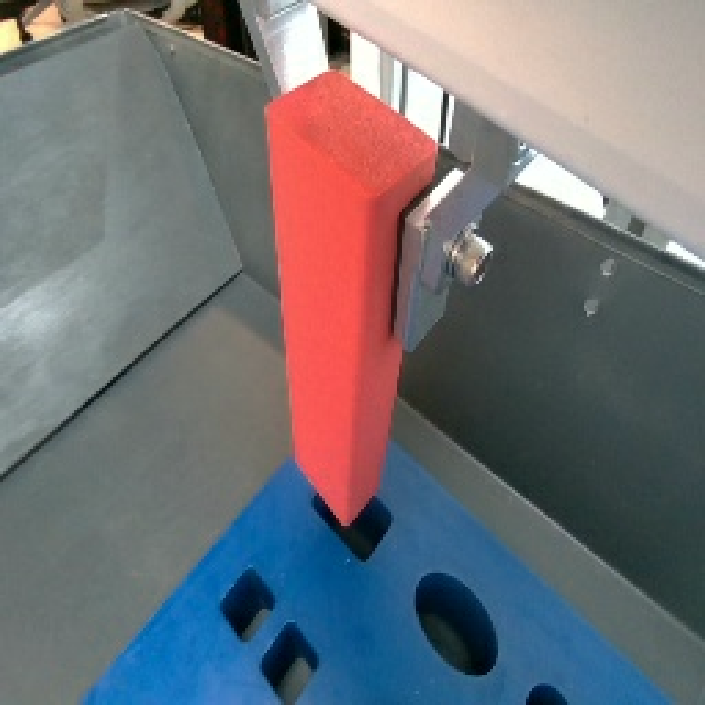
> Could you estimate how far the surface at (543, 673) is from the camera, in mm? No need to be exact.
208 mm.
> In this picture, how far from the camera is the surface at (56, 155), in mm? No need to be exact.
366 mm.
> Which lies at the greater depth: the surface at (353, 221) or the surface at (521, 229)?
The surface at (521, 229).
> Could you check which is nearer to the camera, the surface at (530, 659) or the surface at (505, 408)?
The surface at (530, 659).
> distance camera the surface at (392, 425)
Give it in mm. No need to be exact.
344 mm.
